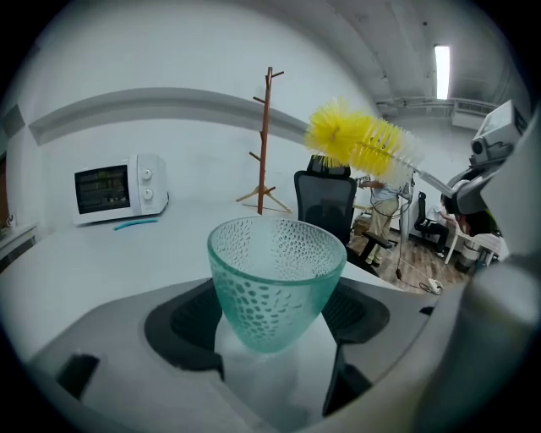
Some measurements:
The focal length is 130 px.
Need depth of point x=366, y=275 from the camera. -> 197mm
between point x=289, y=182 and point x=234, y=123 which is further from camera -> point x=289, y=182
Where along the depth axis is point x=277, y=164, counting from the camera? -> 1135mm
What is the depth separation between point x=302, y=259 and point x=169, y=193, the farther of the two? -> 631mm
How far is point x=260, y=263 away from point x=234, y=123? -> 1084mm
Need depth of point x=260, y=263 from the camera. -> 105mm
